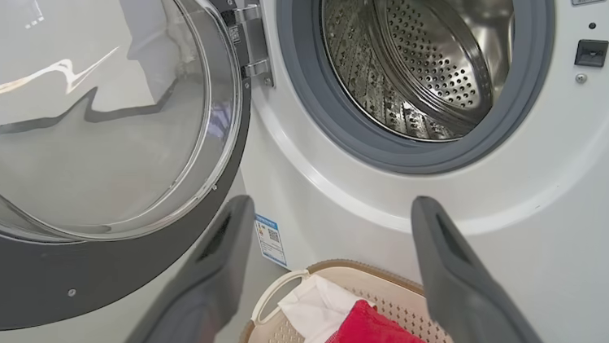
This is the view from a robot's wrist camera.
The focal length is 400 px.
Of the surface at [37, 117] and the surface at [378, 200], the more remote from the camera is the surface at [378, 200].
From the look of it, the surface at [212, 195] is 52.5cm from the camera.
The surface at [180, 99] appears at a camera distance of 49.0cm.
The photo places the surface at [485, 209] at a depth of 45.0cm.
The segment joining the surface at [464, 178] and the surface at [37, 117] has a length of 44.3cm.
